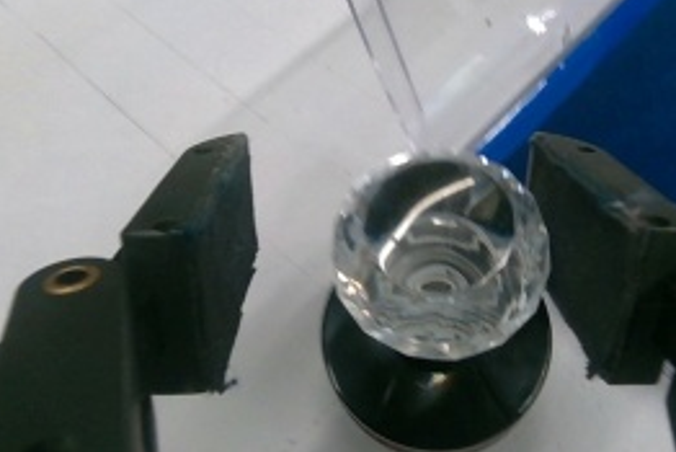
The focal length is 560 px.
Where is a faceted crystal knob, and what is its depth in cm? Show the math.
Position in the image: (442, 259)
Edge pixels: (441, 158), (441, 360)
Size in pixels = 360 - 158 = 202 px
Physical size ≈ 3.3 cm
Distance from the camera = focal length × physical size / size in pixels = 560 × 3.3 / 202 = 9.1 cm
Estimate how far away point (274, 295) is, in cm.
15.9
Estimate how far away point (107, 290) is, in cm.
7.2
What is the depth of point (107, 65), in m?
0.209
